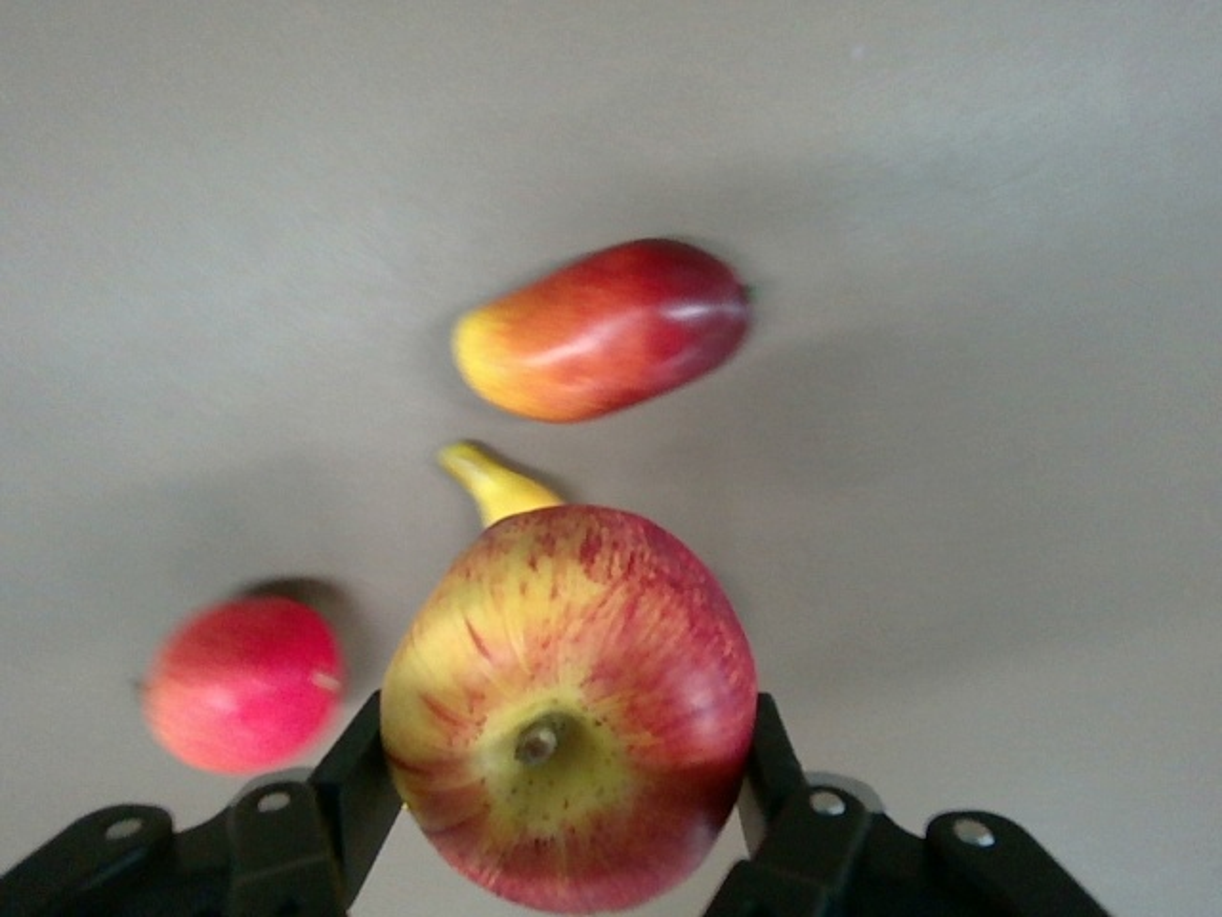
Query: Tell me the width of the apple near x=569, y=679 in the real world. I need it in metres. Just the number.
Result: 0.064
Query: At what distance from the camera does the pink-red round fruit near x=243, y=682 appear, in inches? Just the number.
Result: 12.1
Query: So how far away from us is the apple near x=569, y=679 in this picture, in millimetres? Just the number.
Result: 121
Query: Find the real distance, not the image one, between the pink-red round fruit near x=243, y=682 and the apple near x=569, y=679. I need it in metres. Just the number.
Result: 0.244
